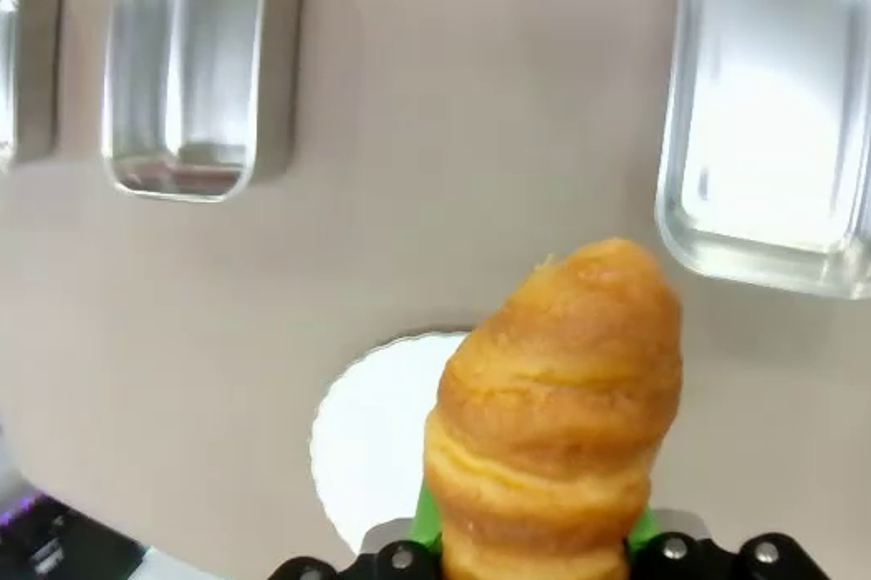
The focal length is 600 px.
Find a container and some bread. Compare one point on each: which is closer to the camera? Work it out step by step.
Container: at (802, 73), depth ≈ 27.2 cm
Bread: at (555, 410), depth ≈ 9.7 cm
Comparison: 9.7 < 27.2
Closer to the camera: bread
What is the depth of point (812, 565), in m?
0.09
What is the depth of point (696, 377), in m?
0.34
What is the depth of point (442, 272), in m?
0.35
